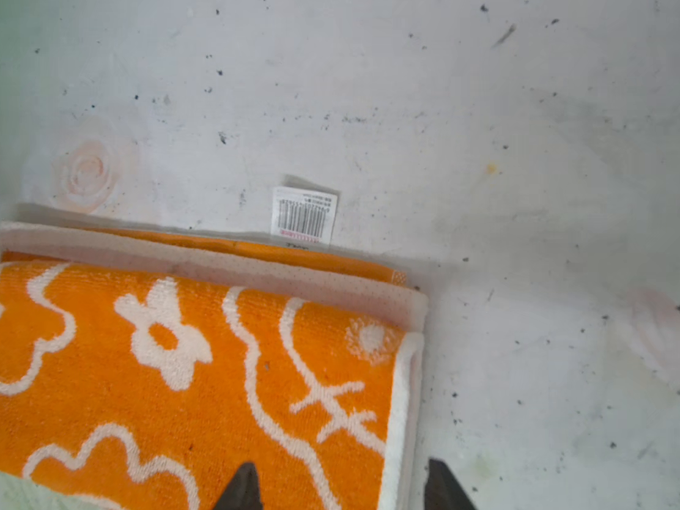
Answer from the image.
After a pan to centre the patterned towel at [151, 364] that goes twice as far as needed, on which side of centre does the patterned towel at [151, 364] end up, left or right?
right

If a printed copy of the photo were rotated by 180 degrees twice, where would the patterned towel at [151, 364] be, right or left?
left

